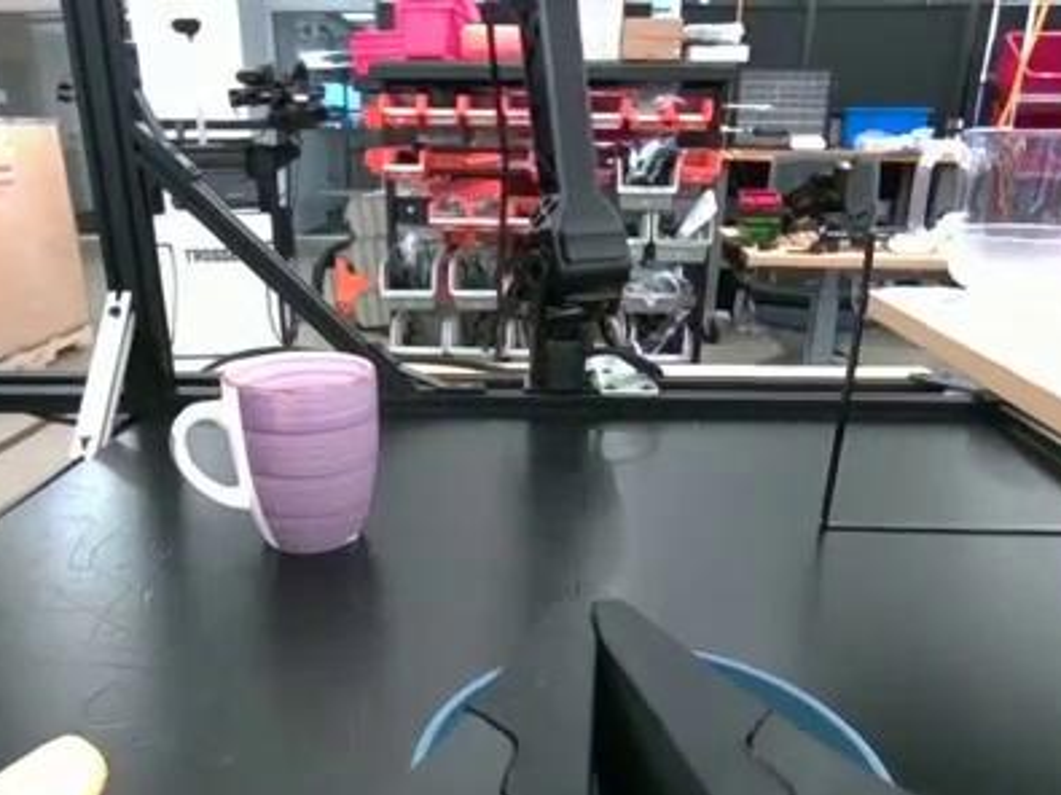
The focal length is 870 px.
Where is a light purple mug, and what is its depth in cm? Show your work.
Pixel: (296, 406)
Endpoints: (275, 355), (275, 546)
Size in pixels = 546 - 355 = 191 px
Physical size ~ 11.3 cm
Distance from the camera = focal length * physical size / size in pixels = 870 * 11.3 / 191 = 51.5 cm
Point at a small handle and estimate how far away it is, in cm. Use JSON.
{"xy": [218, 412], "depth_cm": 50.4}
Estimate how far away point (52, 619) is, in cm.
44.1
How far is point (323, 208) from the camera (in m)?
3.525
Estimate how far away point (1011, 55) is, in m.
3.155
